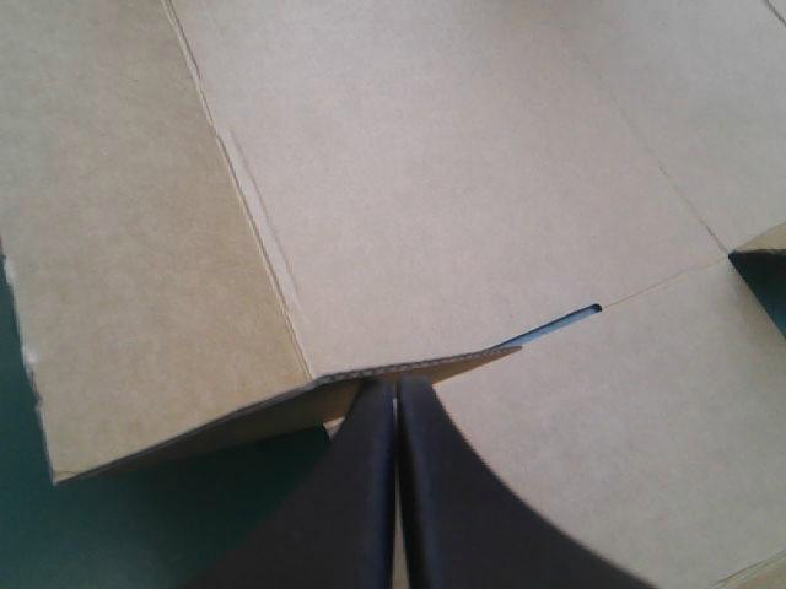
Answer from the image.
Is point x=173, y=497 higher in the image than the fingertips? No.
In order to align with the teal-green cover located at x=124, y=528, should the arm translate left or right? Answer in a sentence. To line up with the teal-green cover located at x=124, y=528, the gripper must shift left.
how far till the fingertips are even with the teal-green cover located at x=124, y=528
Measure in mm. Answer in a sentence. Ignoring sideways offset, the teal-green cover located at x=124, y=528 is ahead of the fingertips along the gripper's axis by 62 mm.
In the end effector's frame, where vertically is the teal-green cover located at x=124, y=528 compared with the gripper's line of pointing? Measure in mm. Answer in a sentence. The TCP, moving up or down in the tool frame to center on the teal-green cover located at x=124, y=528, needs to go 85 mm down.
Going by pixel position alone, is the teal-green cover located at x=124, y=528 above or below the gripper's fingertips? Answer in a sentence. The teal-green cover located at x=124, y=528 appears below the gripper's fingertips in the photo.
